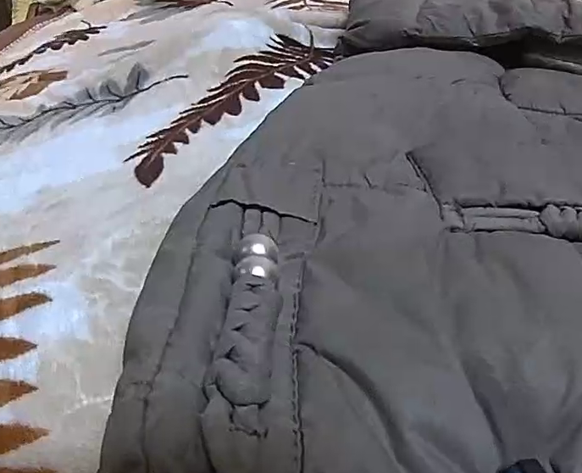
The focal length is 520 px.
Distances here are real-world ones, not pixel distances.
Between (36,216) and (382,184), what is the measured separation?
0.503ft

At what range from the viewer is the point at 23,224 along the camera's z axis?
0.214 metres

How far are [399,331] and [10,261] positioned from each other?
0.525 ft

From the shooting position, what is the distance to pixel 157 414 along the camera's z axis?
0.100 meters

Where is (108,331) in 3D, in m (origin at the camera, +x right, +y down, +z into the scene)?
(-0.058, 0.028, 0.156)

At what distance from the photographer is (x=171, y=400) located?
103mm

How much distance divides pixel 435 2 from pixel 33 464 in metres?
0.328

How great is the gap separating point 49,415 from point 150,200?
105 millimetres

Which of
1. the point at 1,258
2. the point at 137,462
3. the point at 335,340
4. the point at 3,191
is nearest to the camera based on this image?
the point at 137,462

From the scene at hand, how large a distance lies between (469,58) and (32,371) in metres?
0.269

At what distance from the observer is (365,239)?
14.2 centimetres

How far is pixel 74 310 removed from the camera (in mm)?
165

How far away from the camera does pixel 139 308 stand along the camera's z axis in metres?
0.127

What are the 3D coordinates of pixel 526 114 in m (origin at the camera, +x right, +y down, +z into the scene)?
(0.102, -0.058, 0.212)

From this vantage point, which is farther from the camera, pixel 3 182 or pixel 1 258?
pixel 3 182

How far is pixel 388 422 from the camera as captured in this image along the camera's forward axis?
0.317 feet

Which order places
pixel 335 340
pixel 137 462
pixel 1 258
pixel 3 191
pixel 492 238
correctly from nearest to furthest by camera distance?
pixel 137 462
pixel 335 340
pixel 492 238
pixel 1 258
pixel 3 191

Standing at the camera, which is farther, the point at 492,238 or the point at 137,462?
the point at 492,238

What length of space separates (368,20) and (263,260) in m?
0.237

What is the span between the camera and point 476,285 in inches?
4.94

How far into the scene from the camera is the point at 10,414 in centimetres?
13.7

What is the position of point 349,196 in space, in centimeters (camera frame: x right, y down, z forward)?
(1.8, -1.3, 16.0)

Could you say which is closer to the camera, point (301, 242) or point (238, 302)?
point (238, 302)
